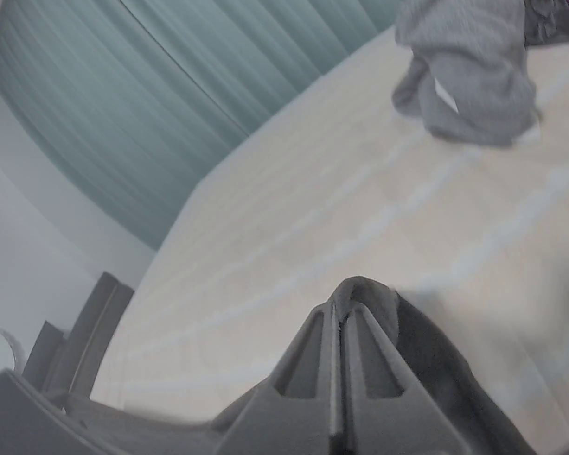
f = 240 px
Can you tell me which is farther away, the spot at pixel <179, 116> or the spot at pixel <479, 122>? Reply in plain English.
Farther: the spot at pixel <179, 116>
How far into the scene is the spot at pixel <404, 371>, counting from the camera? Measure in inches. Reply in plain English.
The depth is 2.2 in.
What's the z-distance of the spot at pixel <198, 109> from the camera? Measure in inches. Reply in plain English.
About 53.7 in.
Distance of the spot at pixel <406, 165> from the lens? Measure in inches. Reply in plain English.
I'd estimate 8.3 in.
